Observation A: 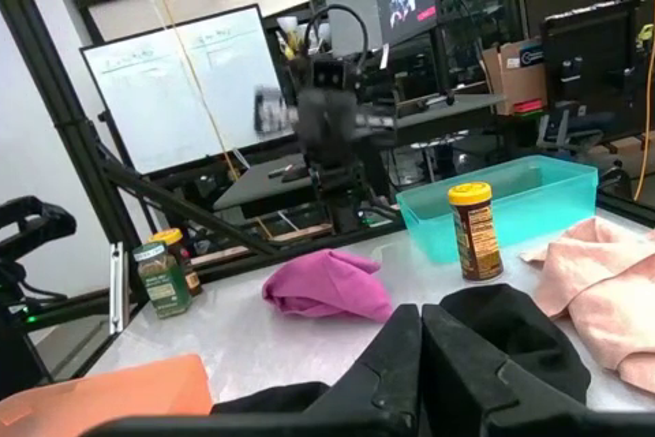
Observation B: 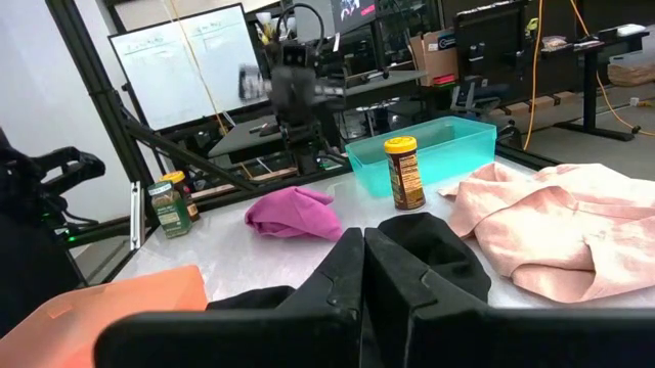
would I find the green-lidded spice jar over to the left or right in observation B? left
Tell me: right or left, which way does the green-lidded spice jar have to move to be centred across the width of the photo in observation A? right
